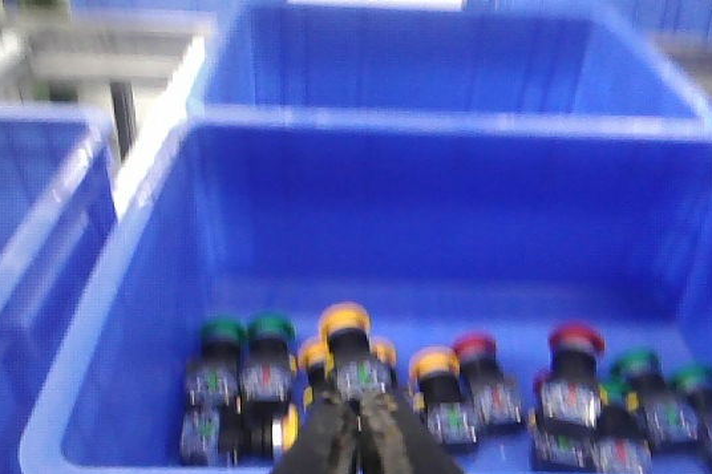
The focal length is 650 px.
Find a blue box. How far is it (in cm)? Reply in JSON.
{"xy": [555, 63], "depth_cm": 76.2}
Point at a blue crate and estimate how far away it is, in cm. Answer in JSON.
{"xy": [20, 186], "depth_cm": 51.3}
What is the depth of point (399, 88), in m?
0.776
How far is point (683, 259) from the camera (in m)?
0.547
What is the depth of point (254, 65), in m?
0.744
